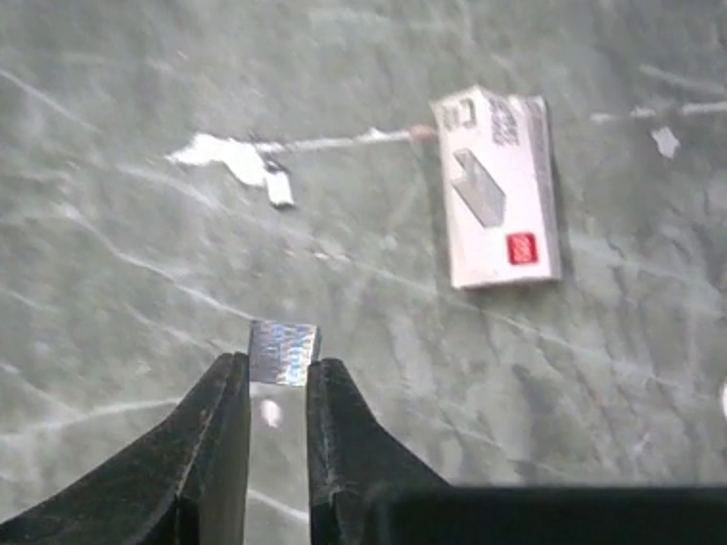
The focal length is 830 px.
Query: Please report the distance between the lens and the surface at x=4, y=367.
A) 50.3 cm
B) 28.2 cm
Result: B)
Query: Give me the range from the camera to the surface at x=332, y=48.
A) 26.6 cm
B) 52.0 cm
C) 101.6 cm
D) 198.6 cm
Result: A)
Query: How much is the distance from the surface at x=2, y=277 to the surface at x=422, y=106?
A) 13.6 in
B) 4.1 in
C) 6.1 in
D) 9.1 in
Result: C)
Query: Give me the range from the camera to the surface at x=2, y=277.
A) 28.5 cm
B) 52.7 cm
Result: A)
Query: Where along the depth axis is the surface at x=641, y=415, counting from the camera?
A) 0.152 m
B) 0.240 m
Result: B)
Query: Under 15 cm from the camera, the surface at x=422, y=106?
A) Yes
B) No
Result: B)
